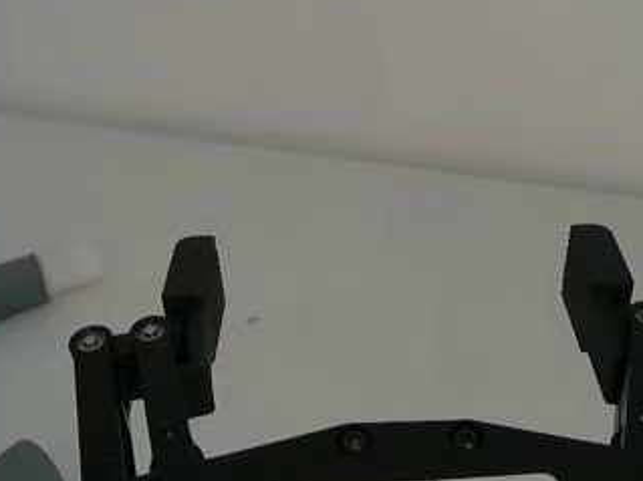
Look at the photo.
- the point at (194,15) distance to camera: 0.51 m
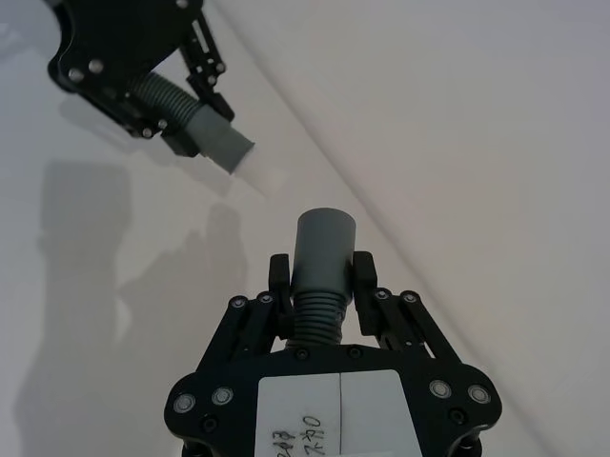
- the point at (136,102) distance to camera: 0.16 m
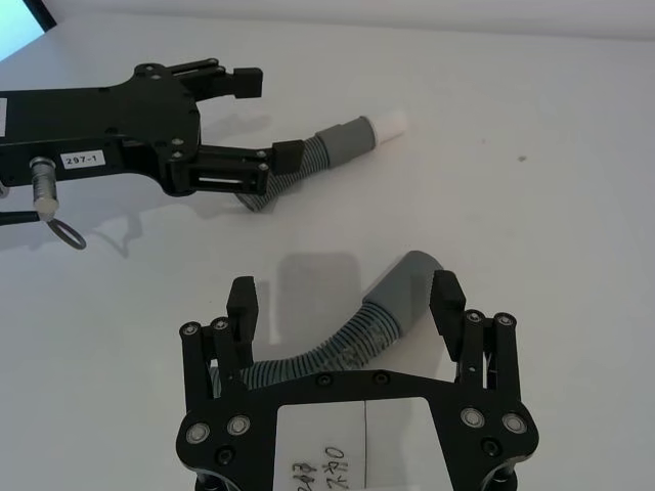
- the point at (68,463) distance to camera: 0.20 m
